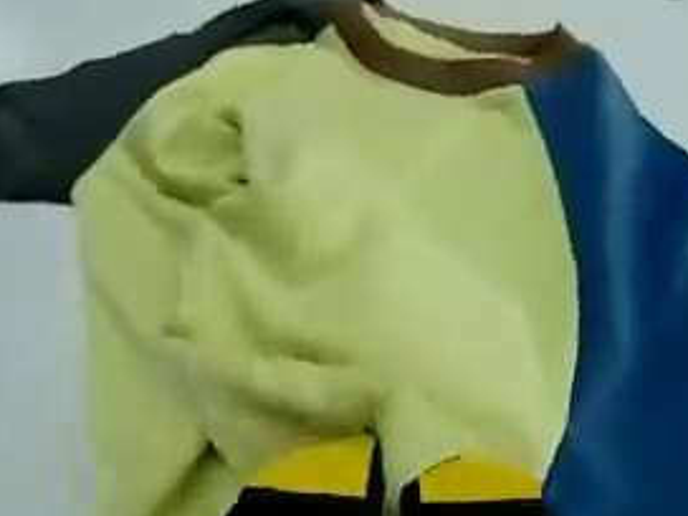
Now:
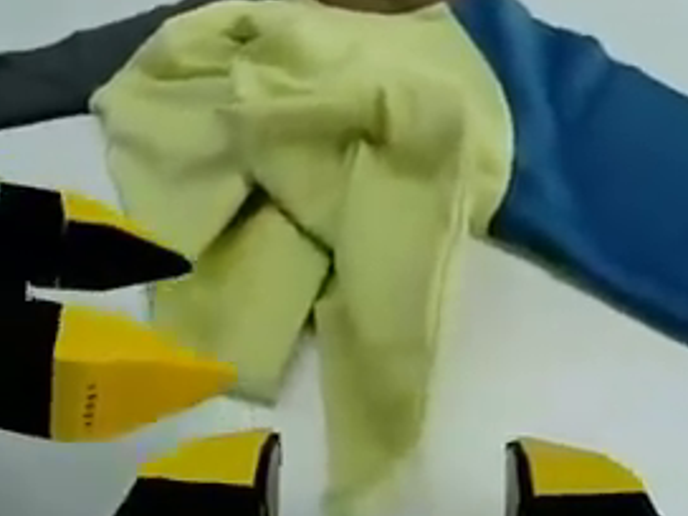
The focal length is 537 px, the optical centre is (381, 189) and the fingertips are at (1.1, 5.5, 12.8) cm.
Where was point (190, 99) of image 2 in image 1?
[174, 233]
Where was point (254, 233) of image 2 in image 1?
[220, 492]
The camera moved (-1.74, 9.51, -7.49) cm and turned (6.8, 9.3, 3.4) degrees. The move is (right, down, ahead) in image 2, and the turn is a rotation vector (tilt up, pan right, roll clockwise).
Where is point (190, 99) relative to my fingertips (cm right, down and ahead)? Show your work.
In image 1: (174, 233)
Lens distortion: small
Without the rotation = (174, 233) rotated by (-6.8, -9.3, -3.4) degrees = (66, 321)
Shift in y = 321 - 99 = 222 px
Pixels from centre = 321 - 189 = 132 px
Depth = (focal length * move down - pixels from centre * move ahead) / shift = (537 * 9.51 - 132 * (-7.49)) / 222 = (5106.87 - (-988.68)) / 222 = 6095.55 / 222 = 27.5 cm
Right of the camera ≈ -10.3 cm
Down from the camera ≈ -4.9 cm
From the fingertips = (right, down, depth) - fingertips = (-10.3, -4.9, 27.5) - (1.1, 5.5, 12.8) = (-11.4, -10.4, 14.7) cm
Between the fingers? no
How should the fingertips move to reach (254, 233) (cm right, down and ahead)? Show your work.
In image 1: (220, 492)
Lens distortion: too large to triangulate
Depth ≈ 19.5 cm
Right of the camera = (x - centre x) * depth / focal length = (254 - 381) * 19.5 / 537 = -4.6 cm
Down from the camera = (y - centre y) * depth / focal length = (233 - 189) * 19.5 / 537 = 1.6 cm
From the fingertips = (right, down, depth) - fingertips = (-4.6, 1.6, 19.5) - (1.1, 5.5, 12.8) = (-5.7, -3.9, 6.7) cm
Between the fingers? no
